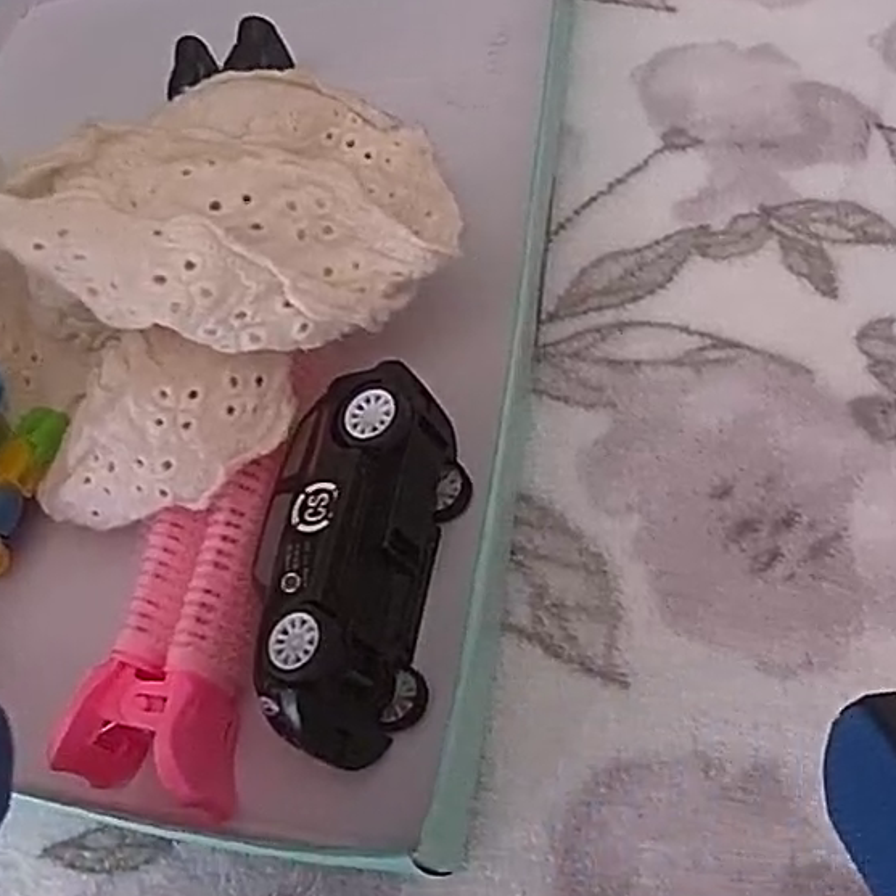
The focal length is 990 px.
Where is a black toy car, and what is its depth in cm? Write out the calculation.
Pixel: (369, 489)
Edge pixels: (316, 756), (398, 362)
Size in the image = √((398 − 316)² + (756 − 362)²) = 402 px
Real size ≈ 7.2 cm
Distance from the camera = focal length × real size / size in the image = 990 × 7.2 / 402 = 17.7 cm
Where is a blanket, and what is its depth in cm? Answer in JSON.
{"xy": [834, 496], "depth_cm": 18.3}
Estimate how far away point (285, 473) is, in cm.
18.4
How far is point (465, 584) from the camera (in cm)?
19.0
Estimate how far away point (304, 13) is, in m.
0.31
